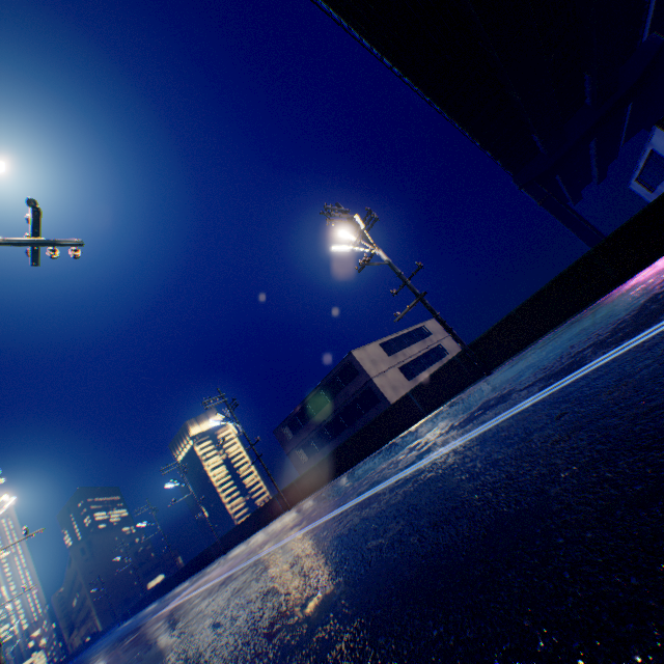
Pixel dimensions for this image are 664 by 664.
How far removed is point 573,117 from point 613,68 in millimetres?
7410

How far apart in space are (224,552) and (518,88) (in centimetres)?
4207

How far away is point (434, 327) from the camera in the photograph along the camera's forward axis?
42781 millimetres

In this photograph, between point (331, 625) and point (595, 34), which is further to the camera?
point (595, 34)

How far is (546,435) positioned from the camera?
3504 millimetres

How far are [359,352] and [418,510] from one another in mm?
26198

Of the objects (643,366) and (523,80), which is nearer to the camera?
(643,366)

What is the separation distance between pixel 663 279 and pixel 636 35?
4206 cm

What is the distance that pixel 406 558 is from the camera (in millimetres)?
3143

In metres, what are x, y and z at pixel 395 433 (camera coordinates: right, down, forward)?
(3.08, 4.88, 16.00)

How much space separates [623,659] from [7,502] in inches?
818

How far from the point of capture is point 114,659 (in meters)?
13.1

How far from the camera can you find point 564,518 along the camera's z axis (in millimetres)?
2090

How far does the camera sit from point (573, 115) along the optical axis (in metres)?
36.5

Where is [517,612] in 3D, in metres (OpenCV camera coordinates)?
(0.94, 1.42, 1.69)

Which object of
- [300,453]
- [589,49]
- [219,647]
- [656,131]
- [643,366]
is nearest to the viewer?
[643,366]

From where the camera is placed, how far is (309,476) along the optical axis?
20.5 m

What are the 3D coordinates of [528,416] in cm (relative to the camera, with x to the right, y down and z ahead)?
(267, 115, 451)

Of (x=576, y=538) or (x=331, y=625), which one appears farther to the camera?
(x=331, y=625)

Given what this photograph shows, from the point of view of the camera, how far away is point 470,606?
1.96 m

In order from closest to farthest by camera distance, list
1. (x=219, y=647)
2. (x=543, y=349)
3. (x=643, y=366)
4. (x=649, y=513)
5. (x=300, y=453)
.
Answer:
(x=649, y=513), (x=643, y=366), (x=219, y=647), (x=543, y=349), (x=300, y=453)

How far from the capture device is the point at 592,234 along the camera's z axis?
3753 cm

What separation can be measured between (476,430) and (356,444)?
12.6 metres
